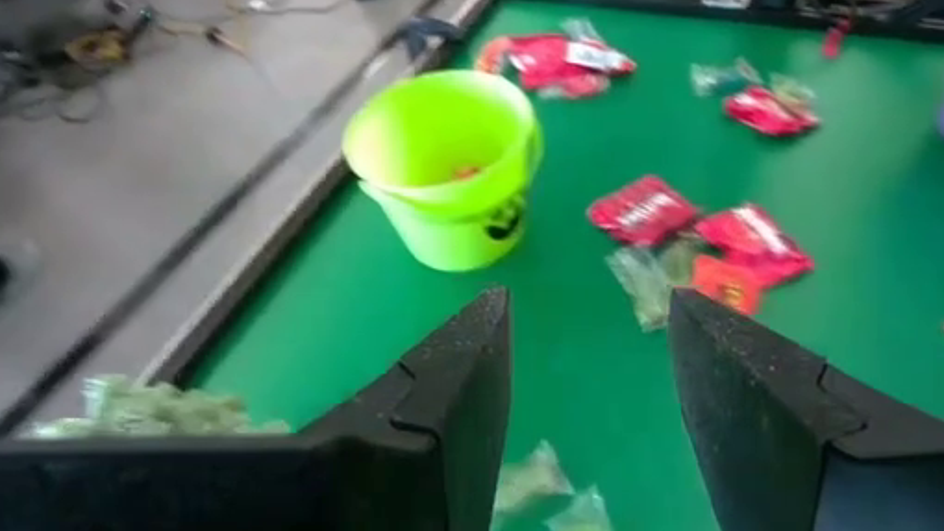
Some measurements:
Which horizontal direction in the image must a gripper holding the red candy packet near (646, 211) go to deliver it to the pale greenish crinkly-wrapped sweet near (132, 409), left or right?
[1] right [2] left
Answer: 2
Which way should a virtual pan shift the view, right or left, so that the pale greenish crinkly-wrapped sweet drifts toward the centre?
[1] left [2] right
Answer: 1
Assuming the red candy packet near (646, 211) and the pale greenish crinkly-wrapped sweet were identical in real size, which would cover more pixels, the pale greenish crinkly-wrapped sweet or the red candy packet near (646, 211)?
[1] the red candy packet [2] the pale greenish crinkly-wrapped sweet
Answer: 2
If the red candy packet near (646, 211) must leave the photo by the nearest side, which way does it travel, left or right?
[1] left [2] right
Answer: 2
